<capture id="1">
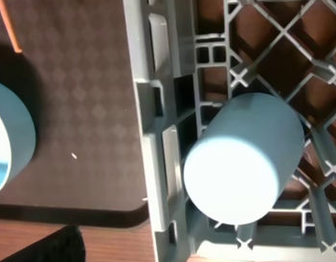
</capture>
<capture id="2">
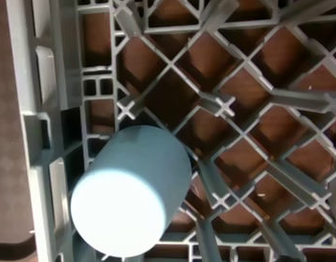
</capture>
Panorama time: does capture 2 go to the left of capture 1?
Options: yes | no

no

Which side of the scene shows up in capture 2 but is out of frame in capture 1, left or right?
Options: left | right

right

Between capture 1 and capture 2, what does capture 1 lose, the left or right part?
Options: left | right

right

